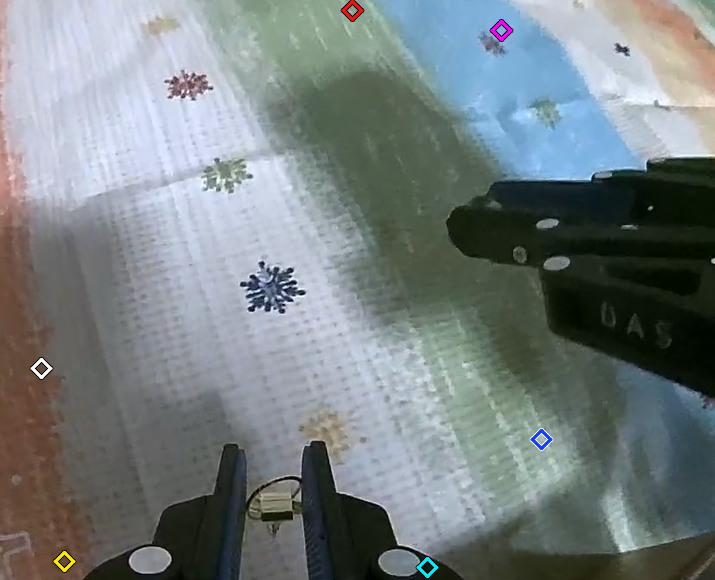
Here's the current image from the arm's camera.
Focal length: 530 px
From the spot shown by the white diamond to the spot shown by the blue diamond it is 7.7 inches.
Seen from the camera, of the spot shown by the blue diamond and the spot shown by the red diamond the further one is the spot shown by the red diamond.
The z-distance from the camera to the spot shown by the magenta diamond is 12.7 inches.
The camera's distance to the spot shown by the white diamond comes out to 6.4 inches.
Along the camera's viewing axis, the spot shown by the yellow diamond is 5.3 inches out.
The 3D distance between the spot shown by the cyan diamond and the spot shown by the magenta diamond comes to 13.5 inches.
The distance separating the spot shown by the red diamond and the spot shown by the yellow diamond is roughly 12.6 inches.
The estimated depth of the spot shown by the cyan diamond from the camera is 2.9 inches.
